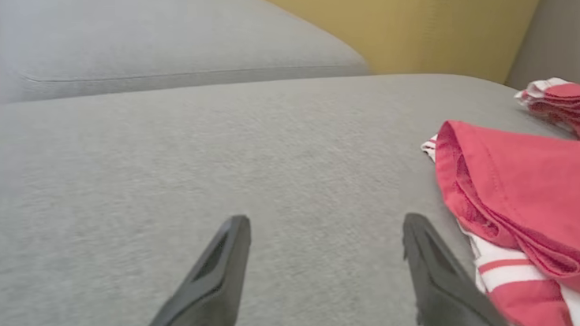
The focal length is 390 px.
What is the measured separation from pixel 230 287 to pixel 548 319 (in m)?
0.144

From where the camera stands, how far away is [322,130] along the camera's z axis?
29.0 cm

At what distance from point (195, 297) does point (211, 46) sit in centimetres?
53.6

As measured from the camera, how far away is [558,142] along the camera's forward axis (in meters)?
0.232

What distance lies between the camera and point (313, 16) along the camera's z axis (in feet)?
2.930

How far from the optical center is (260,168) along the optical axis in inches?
9.09

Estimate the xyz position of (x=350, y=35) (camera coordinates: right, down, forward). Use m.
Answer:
(0.123, -0.255, 0.793)

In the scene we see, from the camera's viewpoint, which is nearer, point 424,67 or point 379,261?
point 379,261

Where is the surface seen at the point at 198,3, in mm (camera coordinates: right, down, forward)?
(-163, -287, 738)

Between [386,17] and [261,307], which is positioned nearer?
[261,307]

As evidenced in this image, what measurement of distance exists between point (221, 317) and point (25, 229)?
0.440ft

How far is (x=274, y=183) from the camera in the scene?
220 mm

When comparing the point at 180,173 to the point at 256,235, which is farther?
the point at 180,173

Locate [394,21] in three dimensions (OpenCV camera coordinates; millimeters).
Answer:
(186, -251, 696)

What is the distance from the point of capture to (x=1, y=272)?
152 mm

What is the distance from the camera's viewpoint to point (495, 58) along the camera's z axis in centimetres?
75.5

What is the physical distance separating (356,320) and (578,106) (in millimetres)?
336

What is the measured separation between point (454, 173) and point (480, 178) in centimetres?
1.9

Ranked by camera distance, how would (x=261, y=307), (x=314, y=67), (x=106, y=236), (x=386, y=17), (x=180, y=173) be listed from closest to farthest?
(x=261, y=307)
(x=106, y=236)
(x=180, y=173)
(x=314, y=67)
(x=386, y=17)

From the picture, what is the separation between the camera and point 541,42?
0.770 meters

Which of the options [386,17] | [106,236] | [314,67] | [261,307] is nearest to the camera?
[261,307]

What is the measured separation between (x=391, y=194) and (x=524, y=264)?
3.11 inches

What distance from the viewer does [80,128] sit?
25.6cm
